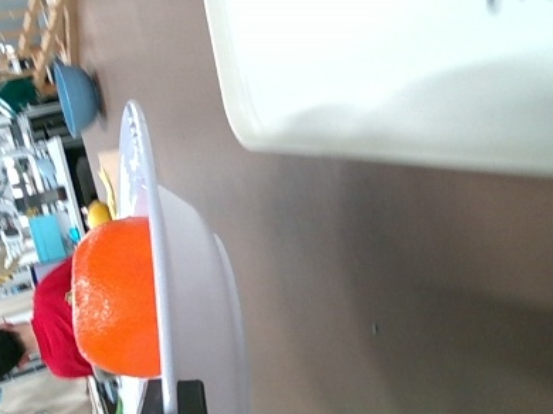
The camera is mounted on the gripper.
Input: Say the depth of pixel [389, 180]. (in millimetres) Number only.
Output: 281
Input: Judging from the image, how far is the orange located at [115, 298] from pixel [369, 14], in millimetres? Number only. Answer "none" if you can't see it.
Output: 170
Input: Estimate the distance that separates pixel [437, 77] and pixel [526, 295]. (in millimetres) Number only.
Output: 93
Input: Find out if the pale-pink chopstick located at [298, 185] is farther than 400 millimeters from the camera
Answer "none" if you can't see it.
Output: none
